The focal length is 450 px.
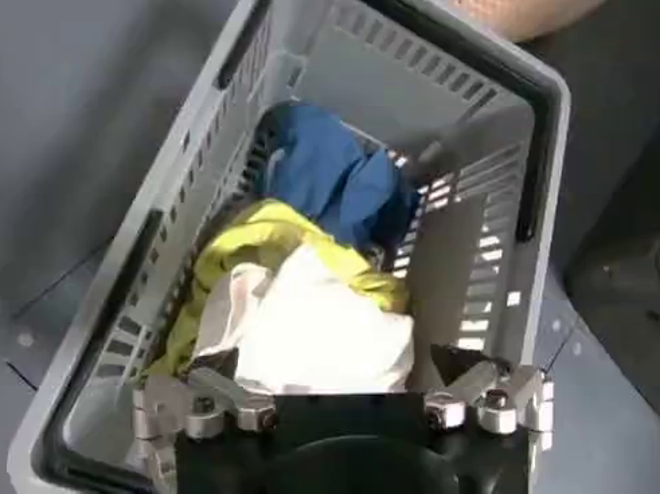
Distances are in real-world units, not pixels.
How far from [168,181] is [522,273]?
0.967 ft

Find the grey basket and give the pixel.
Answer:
(480, 148)

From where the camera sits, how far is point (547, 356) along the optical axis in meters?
0.647

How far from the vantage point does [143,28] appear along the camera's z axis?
564mm

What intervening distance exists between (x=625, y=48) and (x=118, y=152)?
3.099 ft

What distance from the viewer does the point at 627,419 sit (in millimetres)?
668

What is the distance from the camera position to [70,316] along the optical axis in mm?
456

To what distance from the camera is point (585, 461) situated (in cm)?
62.4

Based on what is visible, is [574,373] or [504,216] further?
[574,373]

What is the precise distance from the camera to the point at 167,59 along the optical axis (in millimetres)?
565

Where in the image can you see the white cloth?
(305, 329)

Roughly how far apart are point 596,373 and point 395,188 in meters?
0.427

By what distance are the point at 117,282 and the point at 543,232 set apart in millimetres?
337

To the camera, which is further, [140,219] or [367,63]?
[367,63]

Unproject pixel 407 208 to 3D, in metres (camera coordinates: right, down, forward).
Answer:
(0.099, -0.049, 0.568)

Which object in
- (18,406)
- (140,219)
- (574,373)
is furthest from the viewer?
(574,373)

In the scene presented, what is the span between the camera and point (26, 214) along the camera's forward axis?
46.6 centimetres

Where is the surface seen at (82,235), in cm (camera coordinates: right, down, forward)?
(-27.2, -1.3, 48.0)

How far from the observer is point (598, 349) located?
2.244 feet
